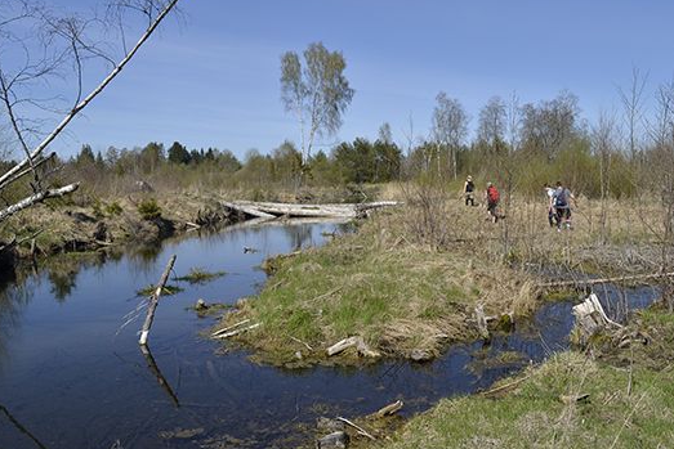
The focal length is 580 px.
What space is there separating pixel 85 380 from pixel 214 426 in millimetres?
2690

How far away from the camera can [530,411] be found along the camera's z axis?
5707mm

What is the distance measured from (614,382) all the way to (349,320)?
4.55m

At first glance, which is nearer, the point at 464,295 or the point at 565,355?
the point at 565,355

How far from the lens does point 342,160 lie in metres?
49.5

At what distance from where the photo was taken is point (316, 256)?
14127 millimetres

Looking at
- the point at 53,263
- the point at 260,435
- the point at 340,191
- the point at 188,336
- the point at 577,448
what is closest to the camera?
the point at 577,448

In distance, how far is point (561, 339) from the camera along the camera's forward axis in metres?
9.69

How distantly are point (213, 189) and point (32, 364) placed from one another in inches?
1358

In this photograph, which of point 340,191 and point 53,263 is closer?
point 53,263

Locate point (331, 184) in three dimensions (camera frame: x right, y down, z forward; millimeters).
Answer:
(-423, -3191, 46503)

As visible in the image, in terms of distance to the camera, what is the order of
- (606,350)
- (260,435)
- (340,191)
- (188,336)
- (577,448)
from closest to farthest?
(577,448) < (260,435) < (606,350) < (188,336) < (340,191)

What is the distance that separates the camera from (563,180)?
82.0ft

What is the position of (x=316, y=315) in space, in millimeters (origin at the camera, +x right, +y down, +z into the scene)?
(-363, 1598, 10163)

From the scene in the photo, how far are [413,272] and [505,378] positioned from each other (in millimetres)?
4350

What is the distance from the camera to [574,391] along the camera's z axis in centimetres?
596

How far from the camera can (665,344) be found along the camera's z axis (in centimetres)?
817

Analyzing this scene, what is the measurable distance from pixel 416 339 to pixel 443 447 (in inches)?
173

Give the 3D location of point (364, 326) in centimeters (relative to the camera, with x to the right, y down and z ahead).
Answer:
(45, 170, 975)

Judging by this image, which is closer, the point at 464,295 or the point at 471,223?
the point at 464,295

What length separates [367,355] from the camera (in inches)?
359

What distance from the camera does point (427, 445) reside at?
17.2 feet

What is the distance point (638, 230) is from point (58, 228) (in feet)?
65.5
